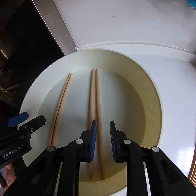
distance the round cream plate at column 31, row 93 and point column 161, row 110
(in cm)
27 centimeters
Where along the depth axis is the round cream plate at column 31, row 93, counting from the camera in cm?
20 centimeters
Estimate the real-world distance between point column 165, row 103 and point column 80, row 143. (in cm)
19 centimeters
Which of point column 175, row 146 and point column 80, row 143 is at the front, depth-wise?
point column 80, row 143
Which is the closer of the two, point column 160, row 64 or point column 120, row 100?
point column 120, row 100
